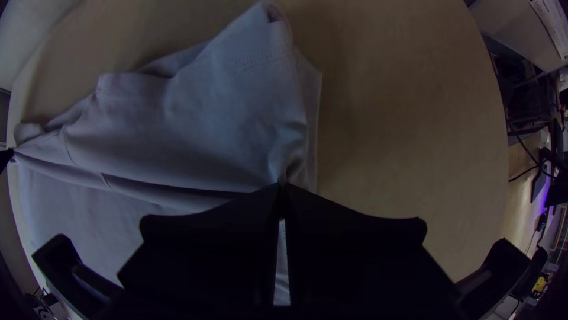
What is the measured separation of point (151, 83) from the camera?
121mm

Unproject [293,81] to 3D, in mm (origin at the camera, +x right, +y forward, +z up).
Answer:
(6, 112, 30)

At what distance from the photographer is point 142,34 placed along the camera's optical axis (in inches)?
5.52

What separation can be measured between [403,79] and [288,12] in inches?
4.20

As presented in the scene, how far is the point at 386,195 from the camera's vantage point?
0.130 meters

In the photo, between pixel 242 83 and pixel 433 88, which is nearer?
pixel 242 83

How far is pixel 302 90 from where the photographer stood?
0.409ft

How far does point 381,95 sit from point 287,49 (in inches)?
3.05

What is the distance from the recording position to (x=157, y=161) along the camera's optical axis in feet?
0.396

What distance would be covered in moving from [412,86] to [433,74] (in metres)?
0.034

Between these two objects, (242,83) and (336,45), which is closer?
(242,83)

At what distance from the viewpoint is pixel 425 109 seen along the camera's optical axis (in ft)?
0.446

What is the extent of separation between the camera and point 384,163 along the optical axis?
0.132 meters

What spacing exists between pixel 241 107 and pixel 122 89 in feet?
0.334

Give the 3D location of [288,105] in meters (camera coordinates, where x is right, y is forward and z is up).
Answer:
(0.003, 0.114, 0.017)

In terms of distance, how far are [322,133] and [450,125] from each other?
12.3cm

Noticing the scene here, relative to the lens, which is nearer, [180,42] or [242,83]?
[242,83]

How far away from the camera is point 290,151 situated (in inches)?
4.50

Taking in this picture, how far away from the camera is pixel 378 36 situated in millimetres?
141

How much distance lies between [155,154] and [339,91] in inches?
5.35

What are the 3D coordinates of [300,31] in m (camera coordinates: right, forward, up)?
(0.014, 0.140, 0.079)
